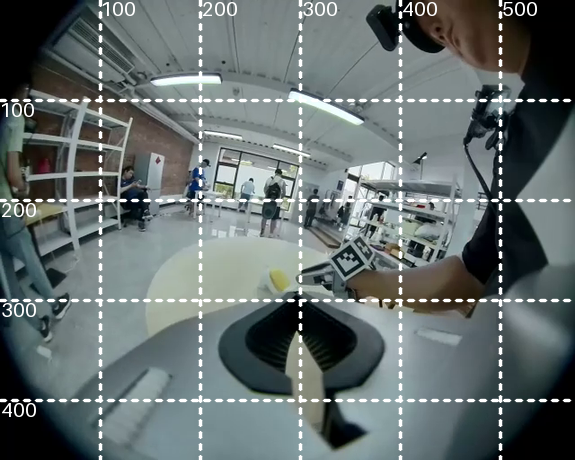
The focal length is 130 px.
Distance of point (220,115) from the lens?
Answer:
It's about 2.87 m away.
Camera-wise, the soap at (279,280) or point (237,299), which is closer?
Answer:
Should be point (237,299).
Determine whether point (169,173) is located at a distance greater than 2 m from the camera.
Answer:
Yep.
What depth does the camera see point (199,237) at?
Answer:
Somewhere near 2.39 m.
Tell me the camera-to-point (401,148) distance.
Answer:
Estimated at 2.28 m.
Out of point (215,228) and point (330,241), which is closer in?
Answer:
That's point (215,228).
